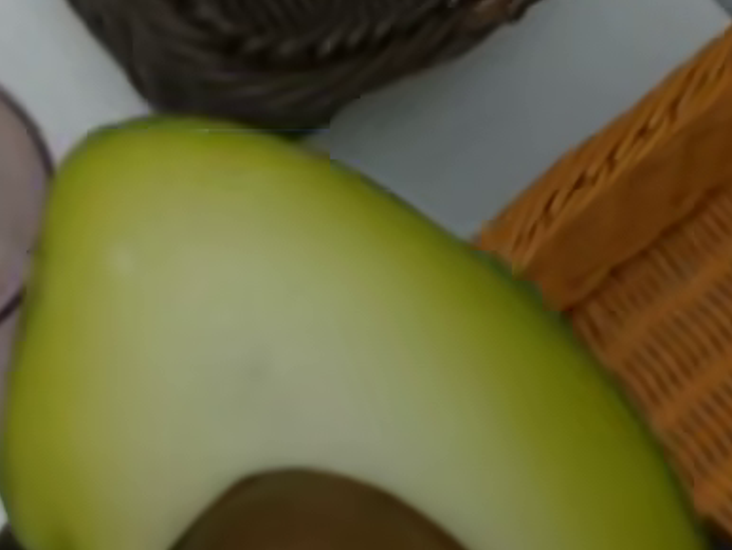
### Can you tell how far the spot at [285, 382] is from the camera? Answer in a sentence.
The spot at [285, 382] has a depth from the camera of 8.8 cm.

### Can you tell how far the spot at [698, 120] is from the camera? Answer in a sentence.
The spot at [698, 120] has a depth from the camera of 31.9 cm.

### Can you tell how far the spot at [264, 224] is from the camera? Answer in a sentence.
The spot at [264, 224] has a depth from the camera of 9.0 cm.

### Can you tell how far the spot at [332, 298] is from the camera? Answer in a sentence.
The spot at [332, 298] has a depth from the camera of 8.9 cm.

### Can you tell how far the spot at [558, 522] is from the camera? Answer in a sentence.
The spot at [558, 522] has a depth from the camera of 8.6 cm.

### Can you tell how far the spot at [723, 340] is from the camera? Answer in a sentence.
The spot at [723, 340] has a depth from the camera of 36.0 cm.

